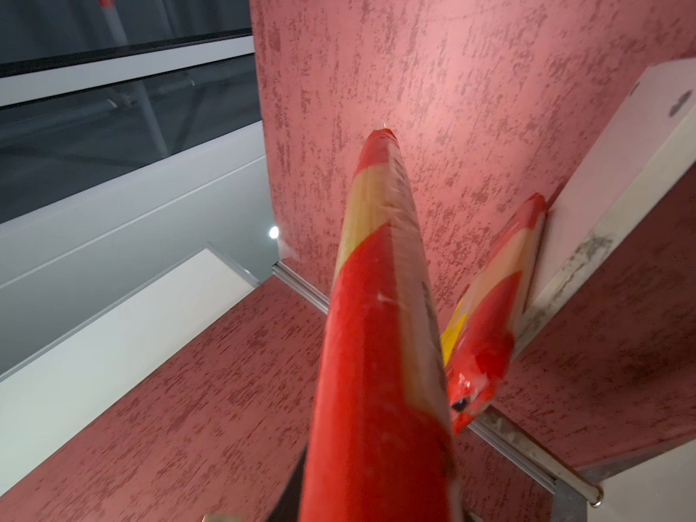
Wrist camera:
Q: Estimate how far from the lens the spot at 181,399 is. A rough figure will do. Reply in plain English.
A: The camera is 764 mm from the spot at 181,399.
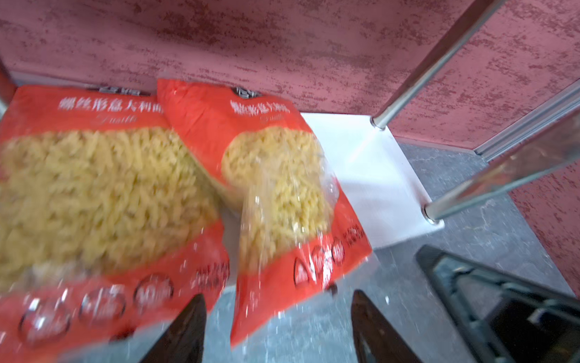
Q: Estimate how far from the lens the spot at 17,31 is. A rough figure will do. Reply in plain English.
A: The camera is 269 mm from the spot at 17,31.
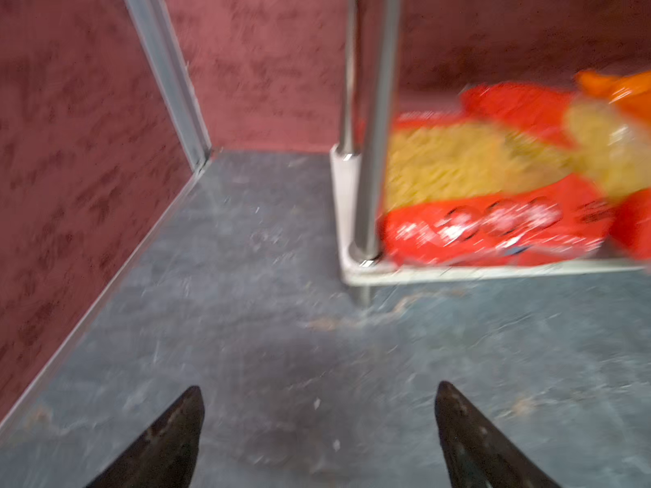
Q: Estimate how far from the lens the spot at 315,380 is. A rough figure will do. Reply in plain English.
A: The camera is 228 mm from the spot at 315,380.
